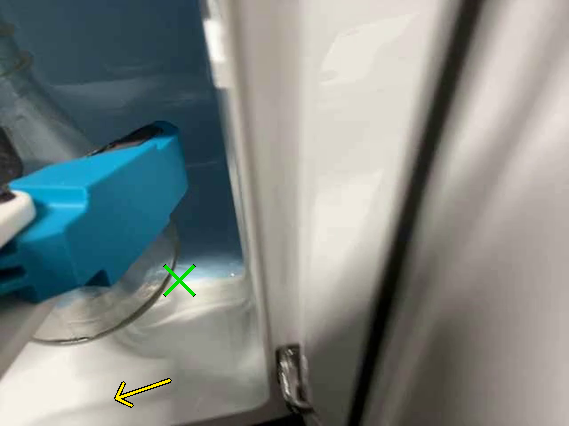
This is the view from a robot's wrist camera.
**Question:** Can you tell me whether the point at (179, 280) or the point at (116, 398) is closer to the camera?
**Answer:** the point at (116, 398)

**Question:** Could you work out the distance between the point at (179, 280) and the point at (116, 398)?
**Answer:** 7.5 centimeters

